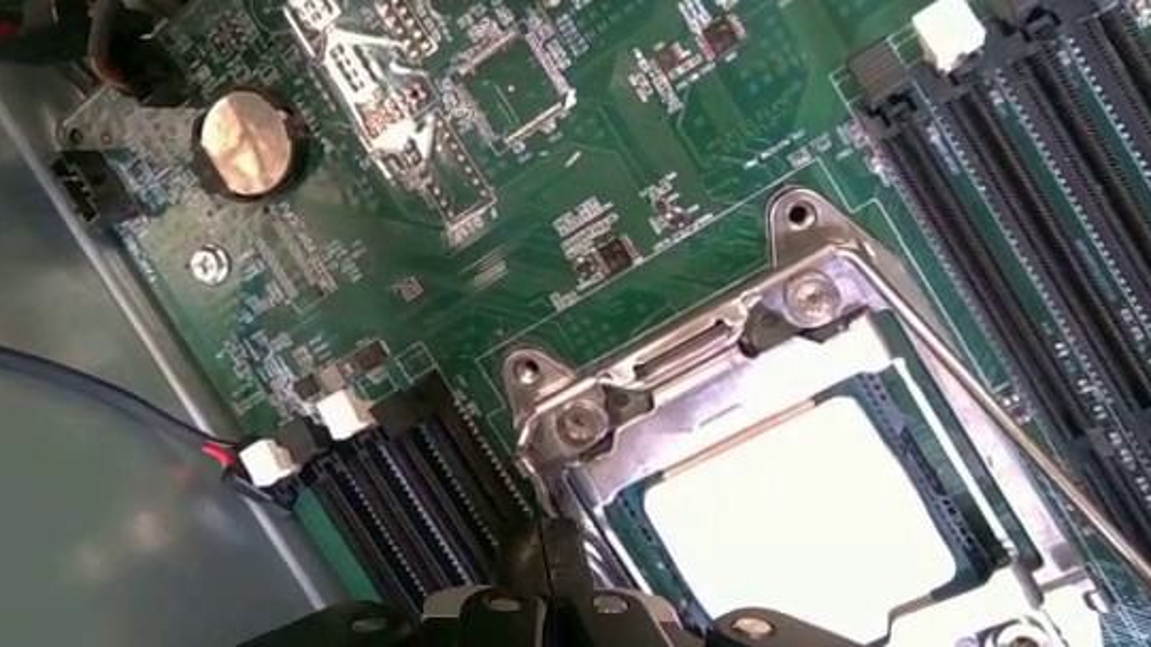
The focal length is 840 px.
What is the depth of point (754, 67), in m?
0.140
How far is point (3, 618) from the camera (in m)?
0.122
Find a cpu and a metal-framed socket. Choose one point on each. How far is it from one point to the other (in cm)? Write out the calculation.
Cpu: at (801, 505), depth ≈ 14.5 cm
Metal-framed socket: at (796, 309), depth ≈ 14.0 cm
Gap in the image plane ≈ 3.4 cm
Depth gap = 14.5 - 14.0 = 0.5 cm
Straight-line distance = √(gap in the image plane² + depth gap²) = √(3.4² + 0.5²) = 3.4 cm
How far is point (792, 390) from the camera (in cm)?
14.2
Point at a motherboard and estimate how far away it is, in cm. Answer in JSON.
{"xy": [494, 71], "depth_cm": 15.2}
